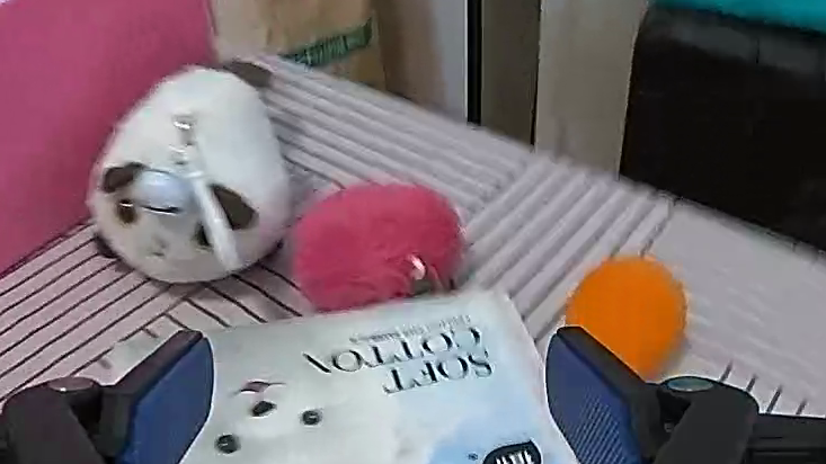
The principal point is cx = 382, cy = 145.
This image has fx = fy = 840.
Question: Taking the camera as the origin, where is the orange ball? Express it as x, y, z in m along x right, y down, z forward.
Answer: (0.076, 0.047, 0.246)

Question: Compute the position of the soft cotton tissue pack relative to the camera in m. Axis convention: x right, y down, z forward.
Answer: (-0.004, 0.078, 0.220)

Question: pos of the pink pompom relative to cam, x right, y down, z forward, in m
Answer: (0.000, 0.026, 0.276)

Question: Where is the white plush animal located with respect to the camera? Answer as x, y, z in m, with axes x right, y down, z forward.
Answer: (-0.060, 0.009, 0.267)

